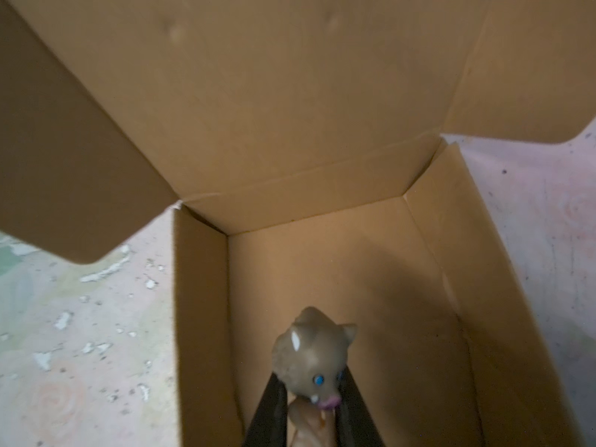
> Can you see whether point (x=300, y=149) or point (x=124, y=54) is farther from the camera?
For point (x=300, y=149) versus point (x=124, y=54), the deeper object is point (x=300, y=149).
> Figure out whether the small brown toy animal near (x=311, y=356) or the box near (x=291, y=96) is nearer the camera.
Comparing how far the box near (x=291, y=96) and the small brown toy animal near (x=311, y=356) are from the camera, the nearer is the small brown toy animal.
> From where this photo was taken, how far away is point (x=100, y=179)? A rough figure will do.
The camera is separated from point (x=100, y=179) by 99 mm.
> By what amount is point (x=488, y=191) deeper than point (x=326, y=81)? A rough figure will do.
Point (x=488, y=191) is more remote from the camera than point (x=326, y=81) by 76 mm.
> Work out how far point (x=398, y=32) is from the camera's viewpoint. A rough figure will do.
By my estimate, point (x=398, y=32) is 90 mm from the camera.
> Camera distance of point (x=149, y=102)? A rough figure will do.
The depth of point (x=149, y=102) is 94 mm.
